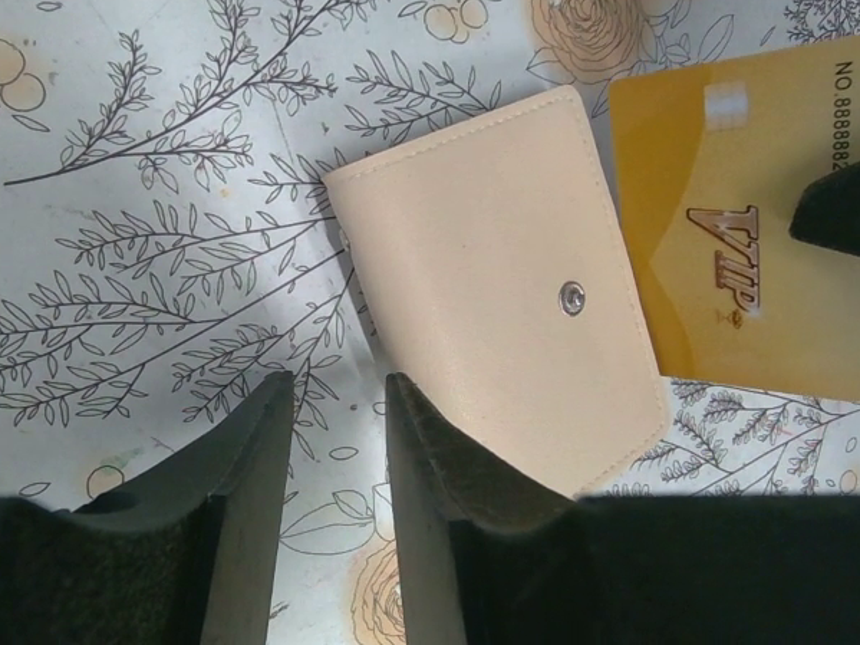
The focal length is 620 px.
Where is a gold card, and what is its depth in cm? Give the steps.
Pixel: (732, 128)
Endpoints: (730, 383), (748, 58)
Span in the image = sqrt((748 - 730)^2 + (383 - 58)^2) = 325 px
Physical span ≈ 8.1 cm
Depth = focal length * physical span / span in the image = 620 * 8.1 / 325 = 15.5 cm
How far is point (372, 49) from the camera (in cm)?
15.5
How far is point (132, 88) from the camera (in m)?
0.14
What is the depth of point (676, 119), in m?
0.15
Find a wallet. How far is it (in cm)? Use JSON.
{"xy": [474, 210], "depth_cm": 14.8}
